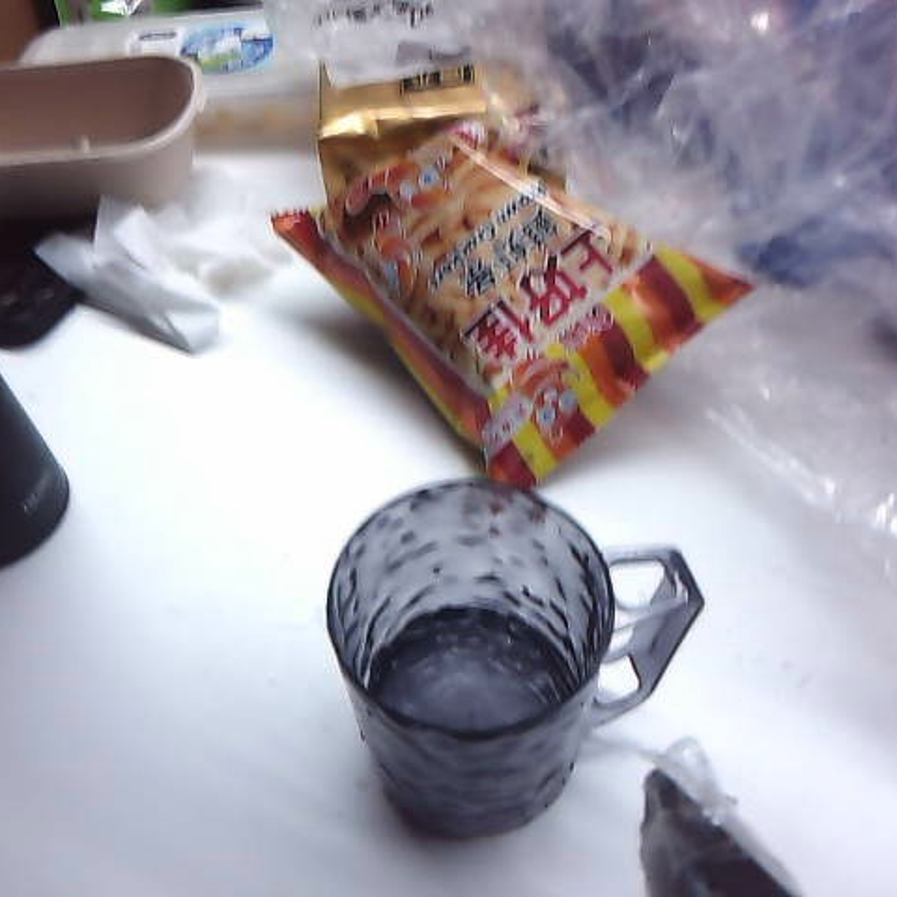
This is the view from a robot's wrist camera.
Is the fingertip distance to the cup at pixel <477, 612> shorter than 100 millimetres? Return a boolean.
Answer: False
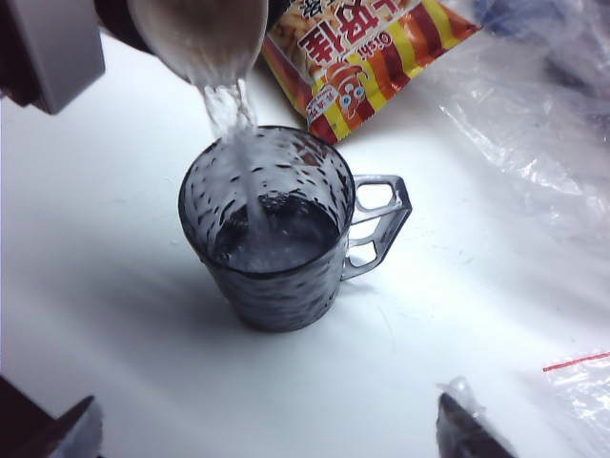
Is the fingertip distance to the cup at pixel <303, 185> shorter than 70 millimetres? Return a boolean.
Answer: False
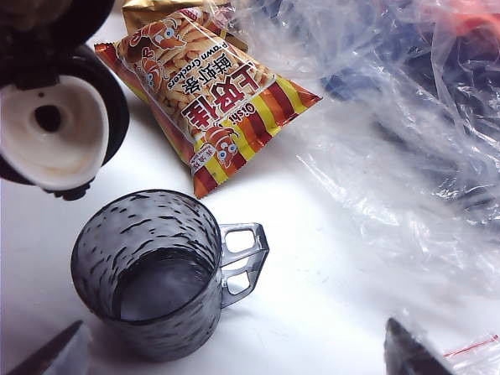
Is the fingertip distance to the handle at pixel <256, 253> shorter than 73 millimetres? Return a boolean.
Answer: False
